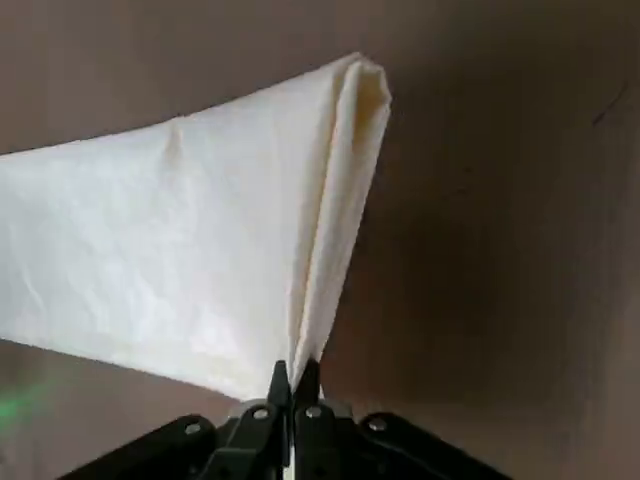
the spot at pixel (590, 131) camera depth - 194mm
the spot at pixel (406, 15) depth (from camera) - 219mm
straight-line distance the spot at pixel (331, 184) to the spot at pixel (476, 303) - 144mm
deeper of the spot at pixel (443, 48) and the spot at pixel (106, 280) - the spot at pixel (106, 280)
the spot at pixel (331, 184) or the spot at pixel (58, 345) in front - the spot at pixel (331, 184)
